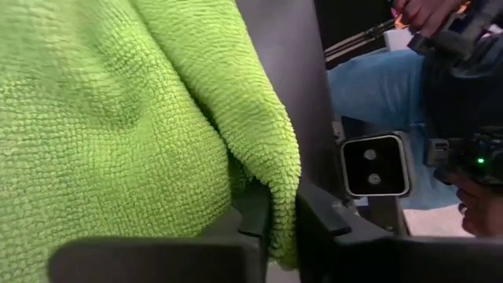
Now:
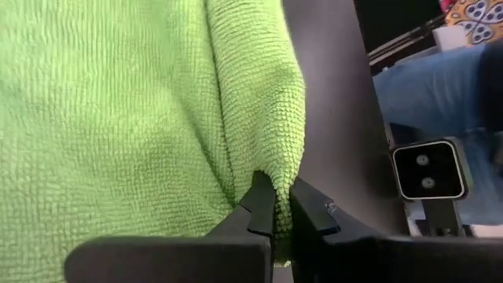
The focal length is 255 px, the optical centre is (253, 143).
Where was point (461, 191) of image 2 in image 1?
[406, 188]
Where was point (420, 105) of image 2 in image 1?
[370, 100]
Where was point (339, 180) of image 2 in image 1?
hidden
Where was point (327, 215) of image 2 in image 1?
on the gripper
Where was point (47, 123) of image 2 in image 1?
out of view
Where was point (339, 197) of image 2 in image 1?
hidden
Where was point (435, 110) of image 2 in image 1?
[384, 106]
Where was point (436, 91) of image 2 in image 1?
[386, 88]
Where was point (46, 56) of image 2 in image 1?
out of view
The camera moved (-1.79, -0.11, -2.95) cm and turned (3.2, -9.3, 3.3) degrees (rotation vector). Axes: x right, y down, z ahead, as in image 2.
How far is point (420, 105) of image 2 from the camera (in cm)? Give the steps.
In image 1: (370, 100)
Lens distortion: small
Without the rotation = (370, 100) rotated by (-3.2, 9.3, -3.3) degrees = (421, 103)
Shift in y = 103 - 105 = -2 px, too small to triangulate
Depth by eye ≈ 77.1 cm
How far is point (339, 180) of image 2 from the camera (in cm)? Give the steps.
In image 1: hidden, so can't triangulate
Depth by eye ≈ 19.2 cm
